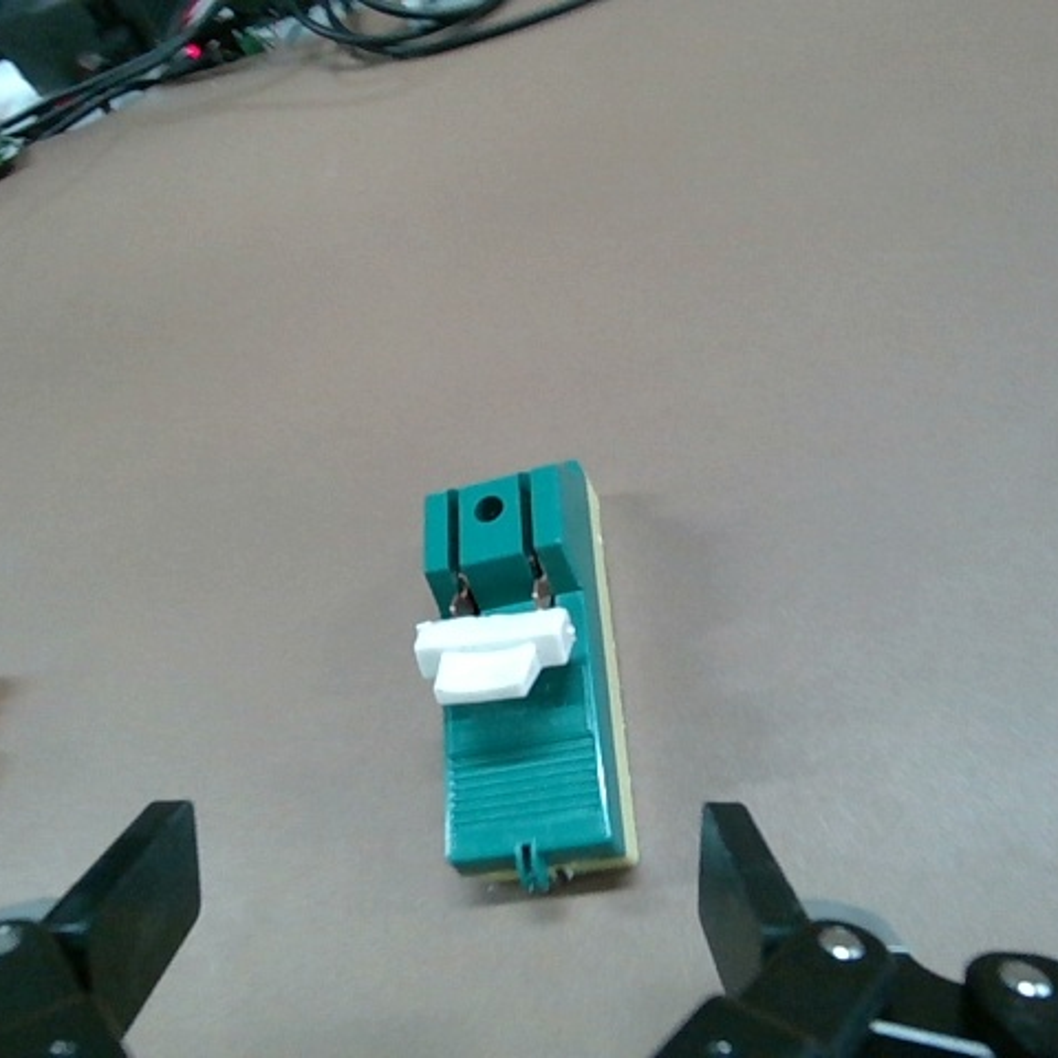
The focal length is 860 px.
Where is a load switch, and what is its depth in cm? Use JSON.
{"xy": [527, 671], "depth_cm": 20.2}
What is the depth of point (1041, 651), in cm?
21.5
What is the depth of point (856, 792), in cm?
21.3
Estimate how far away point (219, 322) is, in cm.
41.5
